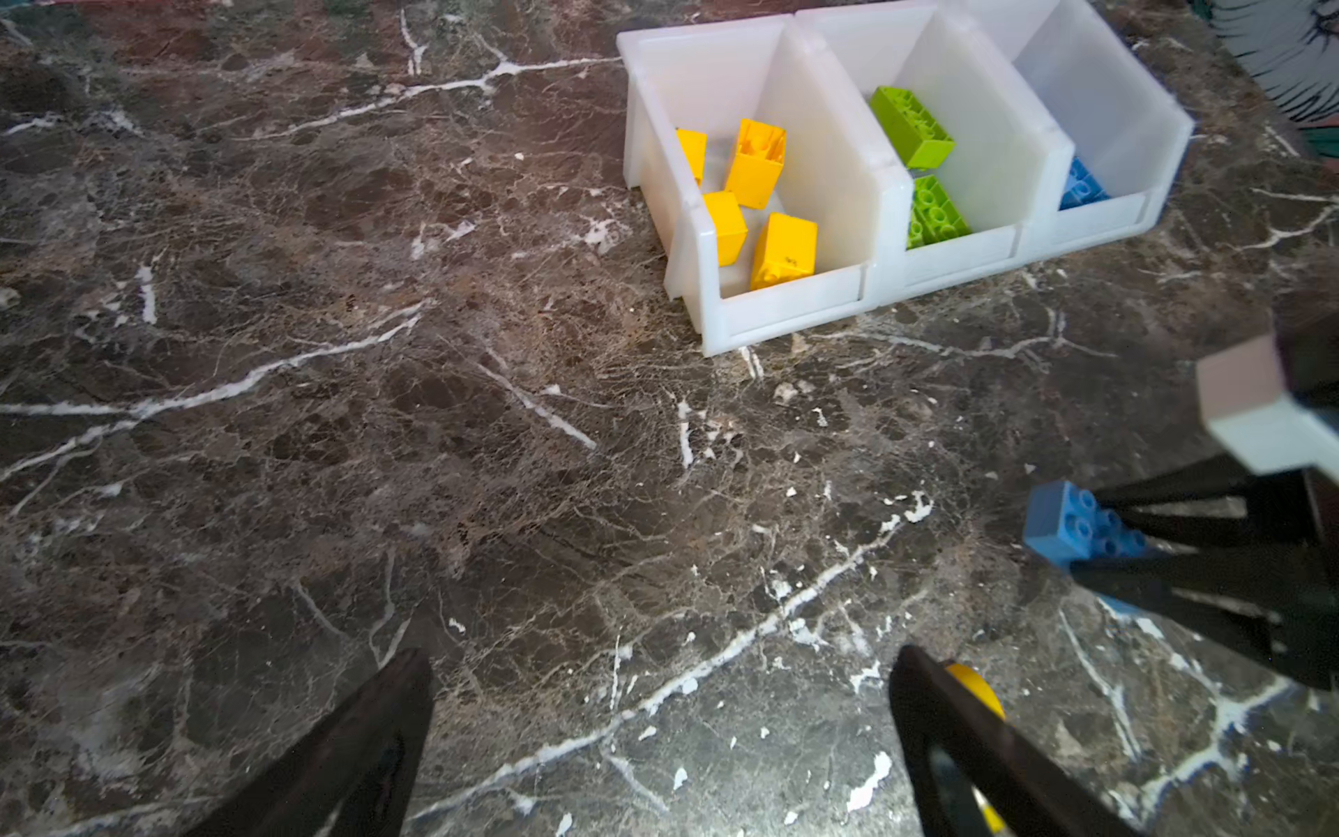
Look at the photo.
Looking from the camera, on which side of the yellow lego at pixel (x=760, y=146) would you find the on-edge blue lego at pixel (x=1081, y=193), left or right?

Right

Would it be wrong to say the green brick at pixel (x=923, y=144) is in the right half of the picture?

No

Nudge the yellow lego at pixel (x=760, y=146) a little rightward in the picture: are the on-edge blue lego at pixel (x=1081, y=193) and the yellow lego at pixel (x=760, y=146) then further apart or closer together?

Closer together

